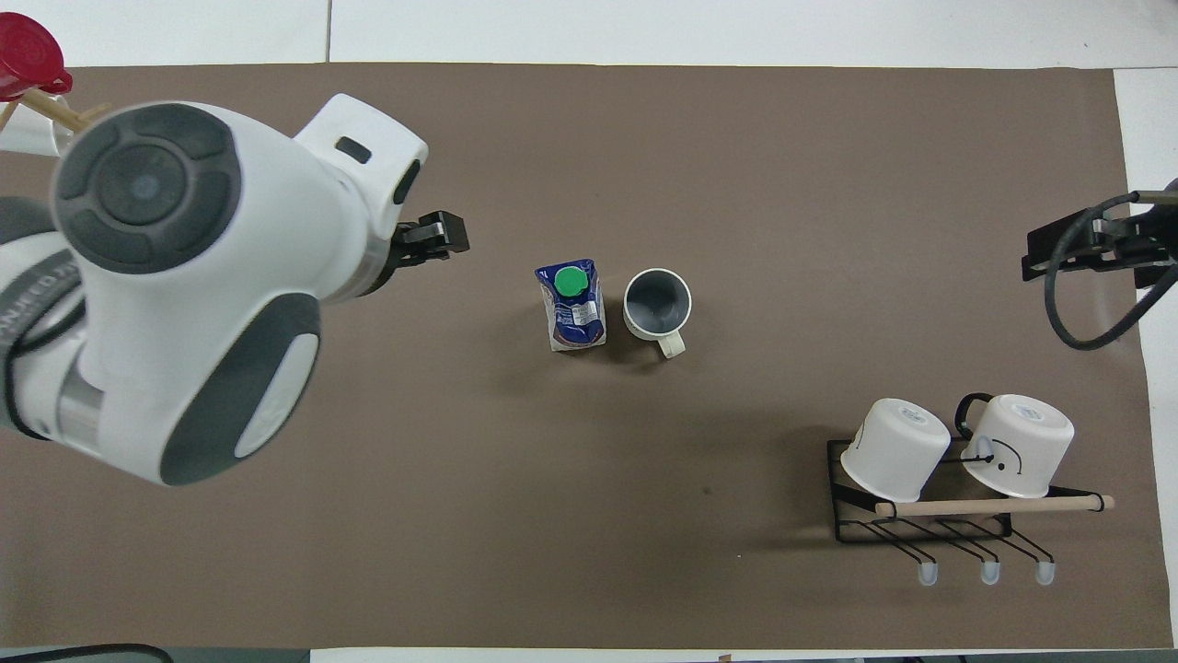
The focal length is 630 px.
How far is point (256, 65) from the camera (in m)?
0.91
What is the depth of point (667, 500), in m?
0.84
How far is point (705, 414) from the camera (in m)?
0.84
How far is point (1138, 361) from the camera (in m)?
0.85
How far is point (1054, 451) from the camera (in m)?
0.68
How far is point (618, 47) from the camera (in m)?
0.90
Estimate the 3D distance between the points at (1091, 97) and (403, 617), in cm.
118.0
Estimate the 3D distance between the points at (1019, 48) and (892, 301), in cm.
42.5
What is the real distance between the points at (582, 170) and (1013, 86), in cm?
62.3
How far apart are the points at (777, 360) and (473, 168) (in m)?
0.49
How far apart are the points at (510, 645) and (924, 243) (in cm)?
77.5
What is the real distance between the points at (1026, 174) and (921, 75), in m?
0.20
